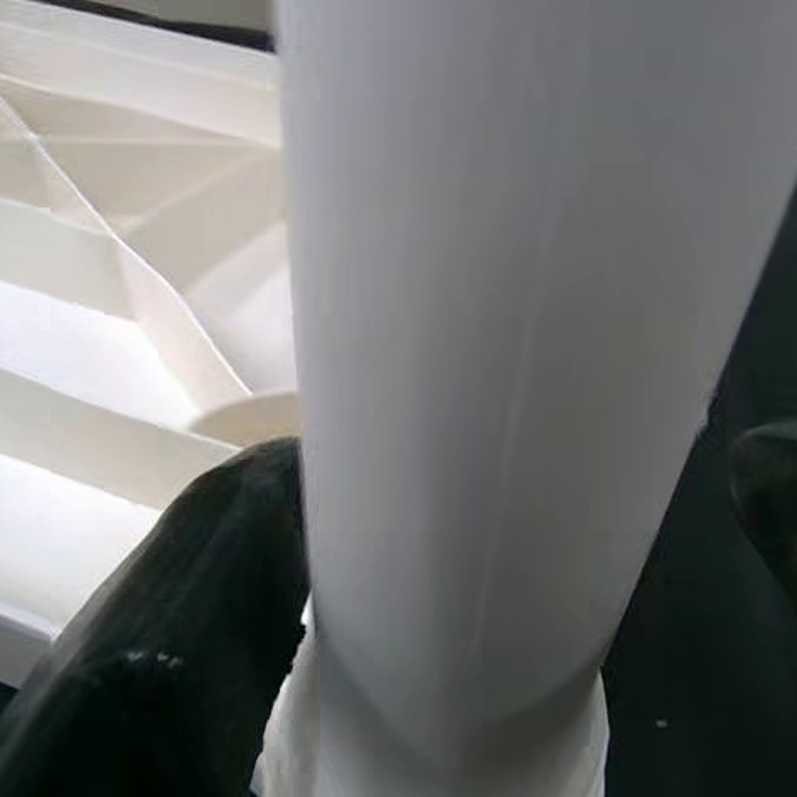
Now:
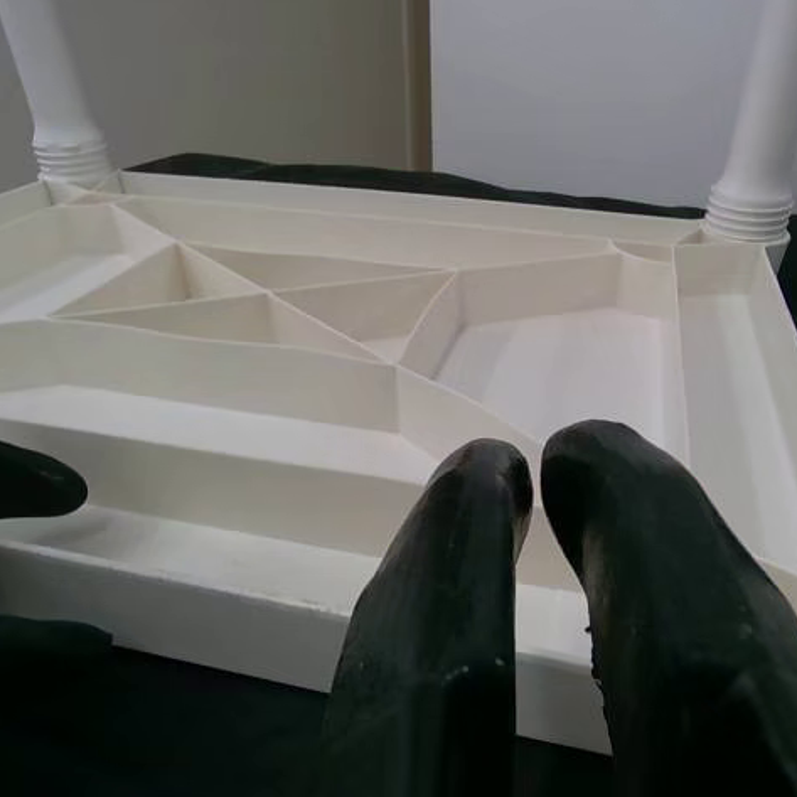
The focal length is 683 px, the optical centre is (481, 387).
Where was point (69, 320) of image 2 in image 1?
out of view
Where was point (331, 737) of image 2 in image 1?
on the gripper
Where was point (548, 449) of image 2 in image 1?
on the gripper
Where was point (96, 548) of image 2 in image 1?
out of view
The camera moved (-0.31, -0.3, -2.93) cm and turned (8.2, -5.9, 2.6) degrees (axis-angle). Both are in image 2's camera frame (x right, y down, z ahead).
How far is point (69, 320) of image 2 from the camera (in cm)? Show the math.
In image 1: out of view, so can't triangulate
Depth by eye ~ 28.8 cm
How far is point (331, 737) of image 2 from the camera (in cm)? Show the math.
In image 1: it moves with the camera, so can't triangulate
Depth by eye ~ 6.0 cm
